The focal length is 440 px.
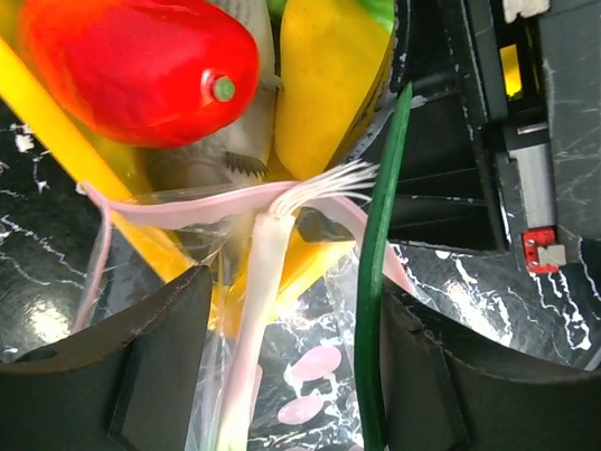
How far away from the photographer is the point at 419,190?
14.5 centimetres

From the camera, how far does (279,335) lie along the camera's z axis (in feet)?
0.83

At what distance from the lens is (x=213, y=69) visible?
0.13 m

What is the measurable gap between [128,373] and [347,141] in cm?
10.0

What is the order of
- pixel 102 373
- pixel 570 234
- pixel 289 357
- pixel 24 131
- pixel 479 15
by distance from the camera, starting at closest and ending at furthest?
pixel 102 373 < pixel 479 15 < pixel 570 234 < pixel 24 131 < pixel 289 357

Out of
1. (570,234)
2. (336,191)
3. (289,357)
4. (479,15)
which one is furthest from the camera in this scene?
(289,357)

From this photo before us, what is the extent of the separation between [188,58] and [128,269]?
128 mm

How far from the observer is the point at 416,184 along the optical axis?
14.6cm

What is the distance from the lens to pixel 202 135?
141 millimetres

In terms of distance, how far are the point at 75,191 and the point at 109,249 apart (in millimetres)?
31

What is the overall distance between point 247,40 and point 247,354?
0.11 meters

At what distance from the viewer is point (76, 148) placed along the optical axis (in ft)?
0.49

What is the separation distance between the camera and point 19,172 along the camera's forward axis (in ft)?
0.64

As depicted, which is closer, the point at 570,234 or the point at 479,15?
the point at 479,15

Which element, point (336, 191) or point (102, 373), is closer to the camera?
point (102, 373)

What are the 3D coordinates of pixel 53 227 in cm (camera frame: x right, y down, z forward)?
(-11.6, 0.1, 20.2)

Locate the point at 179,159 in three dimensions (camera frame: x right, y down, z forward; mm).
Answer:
(-52, -28, 186)

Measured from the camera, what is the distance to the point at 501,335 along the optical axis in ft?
1.08

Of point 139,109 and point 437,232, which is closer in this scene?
point 139,109

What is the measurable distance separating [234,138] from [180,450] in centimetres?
12.2

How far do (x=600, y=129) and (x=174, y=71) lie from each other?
10.7cm

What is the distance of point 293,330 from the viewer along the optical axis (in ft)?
0.84

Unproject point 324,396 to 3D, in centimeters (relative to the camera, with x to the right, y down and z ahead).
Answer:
(1.4, 10.6, 27.1)
